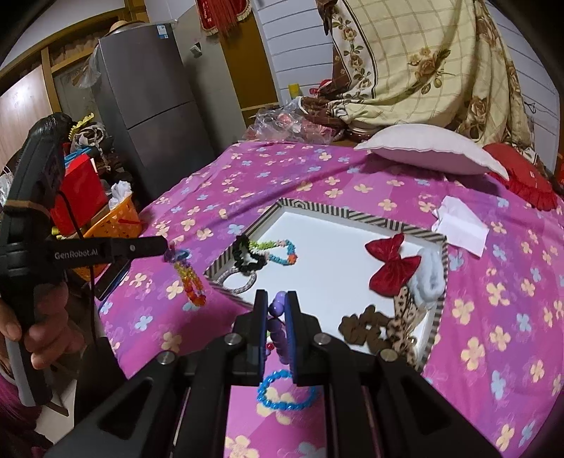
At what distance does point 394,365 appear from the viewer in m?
0.06

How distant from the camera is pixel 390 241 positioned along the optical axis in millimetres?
302

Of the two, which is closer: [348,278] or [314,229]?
[348,278]

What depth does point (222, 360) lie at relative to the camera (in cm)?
6.6

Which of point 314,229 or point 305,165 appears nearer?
point 314,229

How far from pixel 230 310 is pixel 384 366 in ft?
0.92

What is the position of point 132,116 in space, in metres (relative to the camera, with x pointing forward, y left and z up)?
(0.912, 0.819, 0.733)

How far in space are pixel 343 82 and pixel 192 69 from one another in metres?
1.33

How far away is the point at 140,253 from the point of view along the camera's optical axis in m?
0.16

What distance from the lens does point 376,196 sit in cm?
43.8

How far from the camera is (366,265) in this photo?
309 millimetres

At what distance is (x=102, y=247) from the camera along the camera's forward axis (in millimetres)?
109

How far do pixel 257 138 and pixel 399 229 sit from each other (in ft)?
2.89

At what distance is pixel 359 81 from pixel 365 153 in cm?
50.4

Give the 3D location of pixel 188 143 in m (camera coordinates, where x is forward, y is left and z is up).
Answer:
(1.300, 0.575, 0.673)

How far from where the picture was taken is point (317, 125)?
83.8 centimetres

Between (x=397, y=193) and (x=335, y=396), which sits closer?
(x=335, y=396)
